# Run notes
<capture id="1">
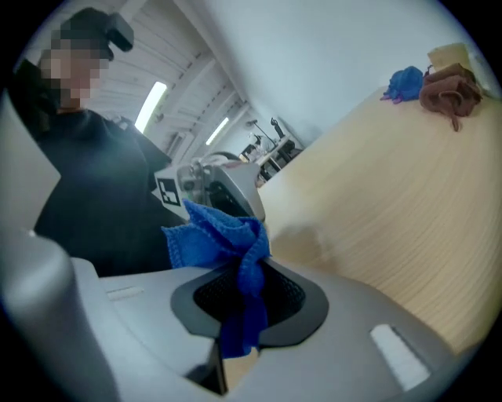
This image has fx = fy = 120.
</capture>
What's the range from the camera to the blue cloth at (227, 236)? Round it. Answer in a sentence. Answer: The camera is 0.09m from the blue cloth at (227, 236).
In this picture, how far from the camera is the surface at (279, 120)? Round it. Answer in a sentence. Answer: That's 2.43m.
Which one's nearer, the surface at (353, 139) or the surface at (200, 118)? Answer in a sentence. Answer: The surface at (353, 139) is closer to the camera.
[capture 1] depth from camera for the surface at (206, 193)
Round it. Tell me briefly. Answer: Around 0.18m.
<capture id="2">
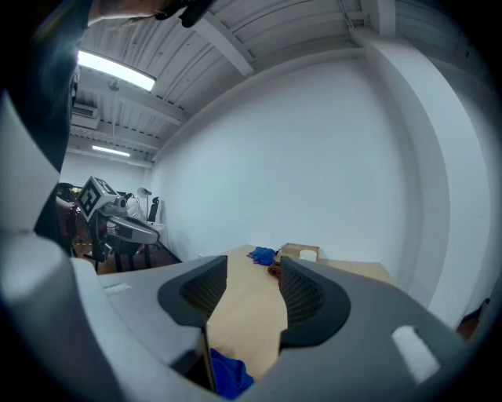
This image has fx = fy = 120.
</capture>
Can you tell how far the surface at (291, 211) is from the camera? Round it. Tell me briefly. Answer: Somewhere near 0.78m.
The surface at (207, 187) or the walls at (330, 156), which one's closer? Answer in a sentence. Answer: The walls at (330, 156) are the nearer one.
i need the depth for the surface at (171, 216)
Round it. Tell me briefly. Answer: About 2.04m.
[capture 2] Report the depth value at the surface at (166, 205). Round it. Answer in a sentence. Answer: It's about 2.27m away.
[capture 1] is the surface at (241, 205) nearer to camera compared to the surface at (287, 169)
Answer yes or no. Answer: yes
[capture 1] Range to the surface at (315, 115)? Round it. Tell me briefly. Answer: Roughly 1.15m from the viewpoint.
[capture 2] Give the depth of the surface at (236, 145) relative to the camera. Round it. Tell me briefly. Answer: About 1.10m from the camera.
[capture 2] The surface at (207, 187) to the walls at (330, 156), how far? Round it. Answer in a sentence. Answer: My estimate is 1.26m.
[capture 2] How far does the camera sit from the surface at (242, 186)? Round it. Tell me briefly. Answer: Around 1.04m.
